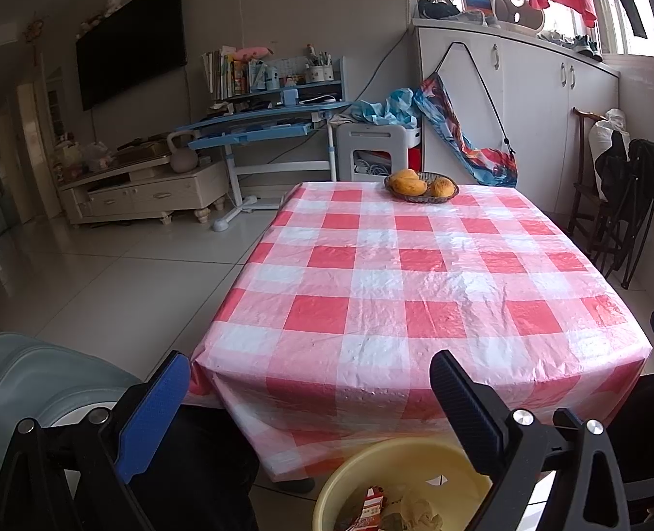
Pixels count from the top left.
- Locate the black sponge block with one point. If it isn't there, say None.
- None
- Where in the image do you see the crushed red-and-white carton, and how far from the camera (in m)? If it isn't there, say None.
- (366, 522), 0.328 meters
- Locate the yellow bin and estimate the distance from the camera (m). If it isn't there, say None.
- (359, 483), 0.357 meters
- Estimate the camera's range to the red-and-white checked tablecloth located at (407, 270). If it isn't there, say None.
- roughly 0.348 meters
